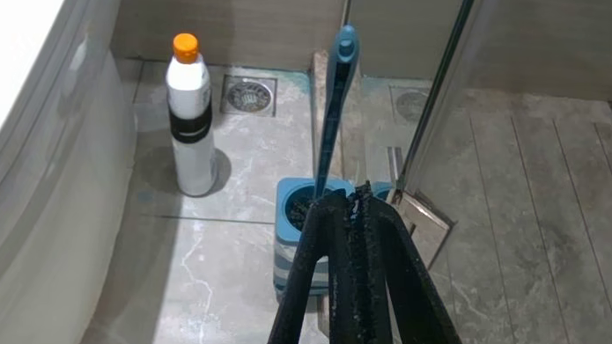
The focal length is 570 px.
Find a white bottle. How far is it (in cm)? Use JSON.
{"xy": [189, 77], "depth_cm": 73.9}
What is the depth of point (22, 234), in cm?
49.3
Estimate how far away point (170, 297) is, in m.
0.817
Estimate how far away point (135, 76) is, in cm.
104.0
